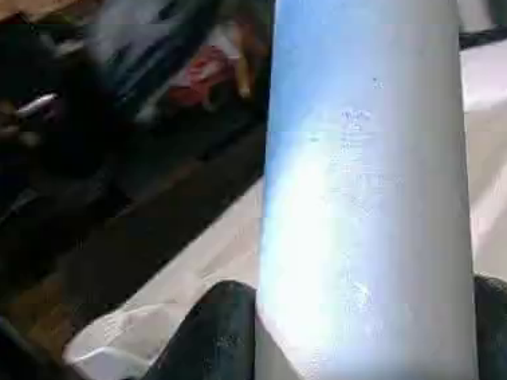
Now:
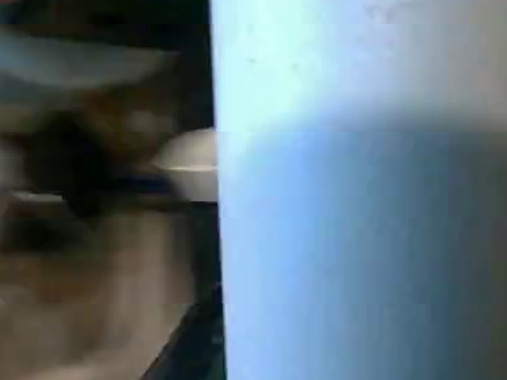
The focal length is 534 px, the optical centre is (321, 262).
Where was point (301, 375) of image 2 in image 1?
out of view
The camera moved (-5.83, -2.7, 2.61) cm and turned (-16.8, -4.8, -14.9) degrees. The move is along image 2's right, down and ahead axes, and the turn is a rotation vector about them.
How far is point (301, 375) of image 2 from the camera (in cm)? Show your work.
Match in image 1: out of view, so can't triangulate
Estimated depth ≈ 6.0 cm
